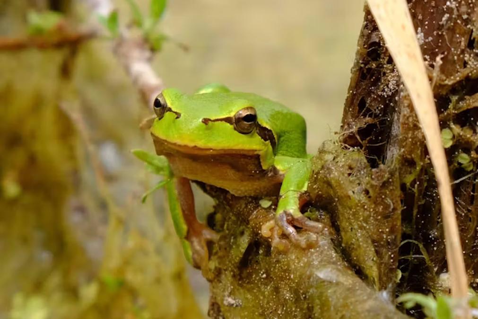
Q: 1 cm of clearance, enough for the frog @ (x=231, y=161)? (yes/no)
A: no
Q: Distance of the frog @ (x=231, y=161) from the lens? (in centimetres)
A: 9
